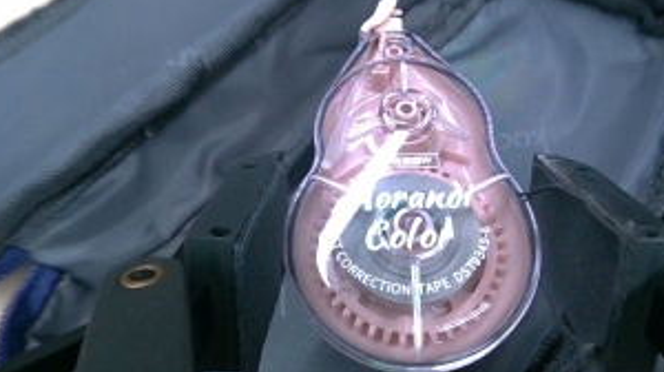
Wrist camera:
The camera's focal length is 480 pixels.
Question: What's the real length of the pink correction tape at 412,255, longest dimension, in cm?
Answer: 6.1 centimetres or so.

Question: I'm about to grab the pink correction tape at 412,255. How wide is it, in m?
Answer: The pink correction tape at 412,255: about 0.041 metres.

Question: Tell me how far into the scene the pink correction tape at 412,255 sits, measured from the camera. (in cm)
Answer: Around 7.8 centimetres.

